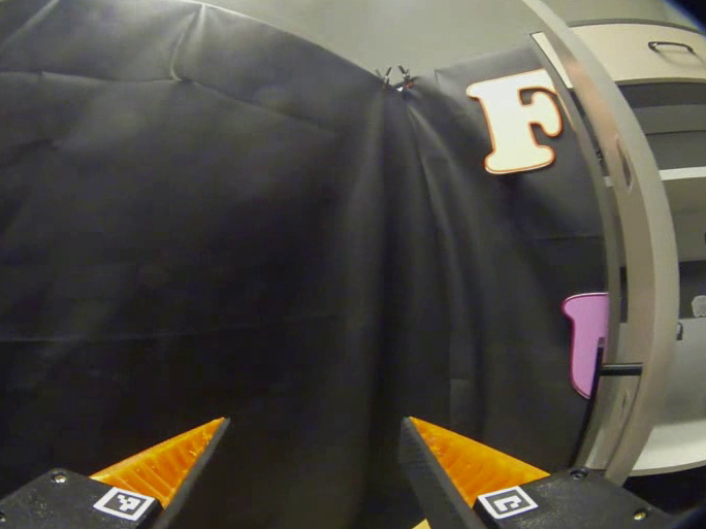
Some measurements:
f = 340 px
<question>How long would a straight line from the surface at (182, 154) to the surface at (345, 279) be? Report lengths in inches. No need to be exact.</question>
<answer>The straight-line distance between the surface at (182, 154) and the surface at (345, 279) is 13 in.</answer>
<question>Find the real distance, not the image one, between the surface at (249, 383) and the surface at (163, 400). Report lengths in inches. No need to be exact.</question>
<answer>Taking depth into account, the surface at (249, 383) and the surface at (163, 400) are 4 in apart.</answer>
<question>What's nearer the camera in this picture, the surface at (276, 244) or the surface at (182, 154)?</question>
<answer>Comparing the surface at (276, 244) with the surface at (182, 154), the nearer to the camera is the surface at (182, 154).</answer>
